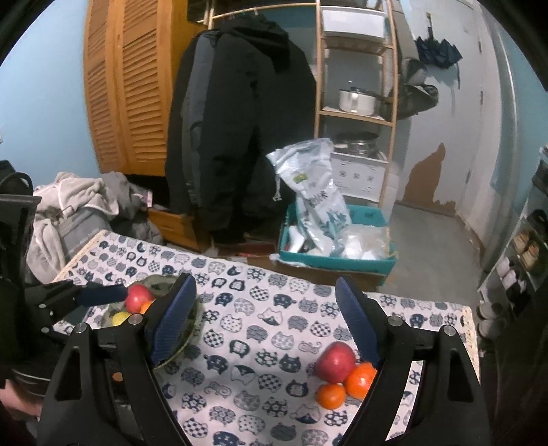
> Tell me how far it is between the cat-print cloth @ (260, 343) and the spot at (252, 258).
around 19.8 in
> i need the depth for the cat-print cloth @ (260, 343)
around 13.6 in
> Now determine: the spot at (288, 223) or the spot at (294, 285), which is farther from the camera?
the spot at (288, 223)
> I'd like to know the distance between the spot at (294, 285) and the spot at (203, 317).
around 8.0 in
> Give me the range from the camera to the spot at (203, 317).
around 15.1 in
